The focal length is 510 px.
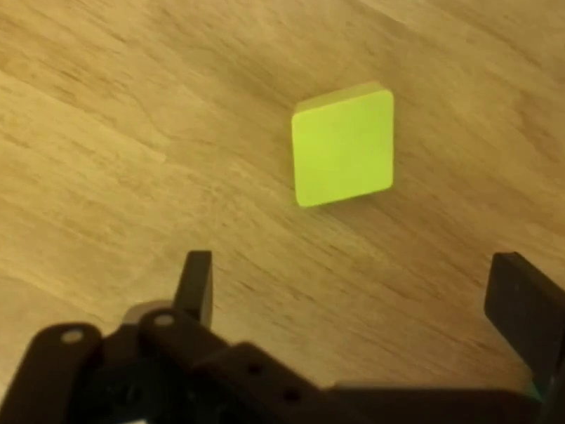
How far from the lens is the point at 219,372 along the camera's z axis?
3.52 inches

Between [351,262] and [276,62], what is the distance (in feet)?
0.258

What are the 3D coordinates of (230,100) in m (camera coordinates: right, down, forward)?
(-0.019, -0.040, 0.181)

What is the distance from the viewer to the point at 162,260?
7.93 inches

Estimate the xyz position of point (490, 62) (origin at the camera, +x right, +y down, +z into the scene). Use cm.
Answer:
(6.8, -4.9, 17.2)

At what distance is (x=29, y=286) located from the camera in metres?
0.209

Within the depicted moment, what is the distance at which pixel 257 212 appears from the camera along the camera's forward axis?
193 mm

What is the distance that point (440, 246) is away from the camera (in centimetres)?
19.3

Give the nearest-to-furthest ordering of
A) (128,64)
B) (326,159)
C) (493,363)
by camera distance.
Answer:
(326,159), (128,64), (493,363)

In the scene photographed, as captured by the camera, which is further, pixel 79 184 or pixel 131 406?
pixel 79 184

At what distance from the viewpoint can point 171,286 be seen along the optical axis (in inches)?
8.07

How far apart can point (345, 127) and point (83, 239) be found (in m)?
0.116

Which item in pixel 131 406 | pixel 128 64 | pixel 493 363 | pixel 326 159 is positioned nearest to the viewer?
pixel 131 406

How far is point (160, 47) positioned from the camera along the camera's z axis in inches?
6.97

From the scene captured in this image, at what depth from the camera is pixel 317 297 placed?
202mm

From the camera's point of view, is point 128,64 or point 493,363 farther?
point 493,363

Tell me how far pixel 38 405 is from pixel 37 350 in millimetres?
17

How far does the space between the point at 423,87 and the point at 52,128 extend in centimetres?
13.4

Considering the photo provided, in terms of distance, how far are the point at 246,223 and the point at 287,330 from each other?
4.8 cm

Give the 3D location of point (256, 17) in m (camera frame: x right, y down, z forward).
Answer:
(-0.009, -0.065, 0.172)

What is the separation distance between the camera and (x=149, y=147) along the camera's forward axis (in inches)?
7.40

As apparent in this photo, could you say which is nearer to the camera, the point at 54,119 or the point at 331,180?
the point at 331,180

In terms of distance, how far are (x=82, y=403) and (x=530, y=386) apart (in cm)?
17.9
